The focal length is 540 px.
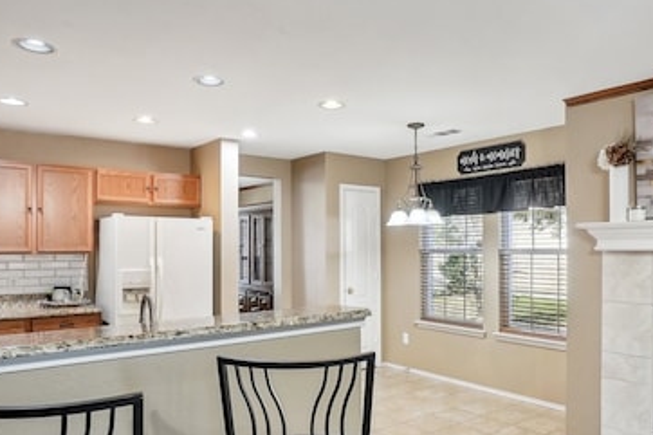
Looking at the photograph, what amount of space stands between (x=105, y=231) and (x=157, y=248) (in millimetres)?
507

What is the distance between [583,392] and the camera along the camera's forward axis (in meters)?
3.46

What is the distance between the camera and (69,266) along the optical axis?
16.7 ft

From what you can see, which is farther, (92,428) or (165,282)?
(165,282)

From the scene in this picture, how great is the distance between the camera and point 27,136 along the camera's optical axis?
491 centimetres

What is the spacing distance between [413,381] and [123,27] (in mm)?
4277

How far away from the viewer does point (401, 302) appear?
19.8 ft

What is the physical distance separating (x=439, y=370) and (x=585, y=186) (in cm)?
279

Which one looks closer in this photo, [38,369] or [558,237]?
[38,369]

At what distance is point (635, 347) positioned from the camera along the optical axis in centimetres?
318

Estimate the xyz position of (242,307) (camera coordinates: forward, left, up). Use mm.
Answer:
(7489, 1130, -1259)

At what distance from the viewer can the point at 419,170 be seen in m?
5.78

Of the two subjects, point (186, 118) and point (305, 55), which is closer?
point (305, 55)

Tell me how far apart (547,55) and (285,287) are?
4.04 metres

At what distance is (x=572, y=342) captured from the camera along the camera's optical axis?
3542 millimetres

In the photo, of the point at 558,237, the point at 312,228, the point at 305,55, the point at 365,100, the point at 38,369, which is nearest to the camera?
the point at 38,369

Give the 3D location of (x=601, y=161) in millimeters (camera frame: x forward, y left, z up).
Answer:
(3357, -1795, 362)

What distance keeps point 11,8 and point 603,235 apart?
340 cm

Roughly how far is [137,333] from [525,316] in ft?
12.8

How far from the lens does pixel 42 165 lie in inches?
191

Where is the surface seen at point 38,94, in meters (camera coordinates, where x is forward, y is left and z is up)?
(3.80, 1.88, 0.80)

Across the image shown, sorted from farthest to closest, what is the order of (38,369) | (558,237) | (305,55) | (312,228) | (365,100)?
1. (312,228)
2. (558,237)
3. (365,100)
4. (305,55)
5. (38,369)

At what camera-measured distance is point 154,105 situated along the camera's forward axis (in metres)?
4.05
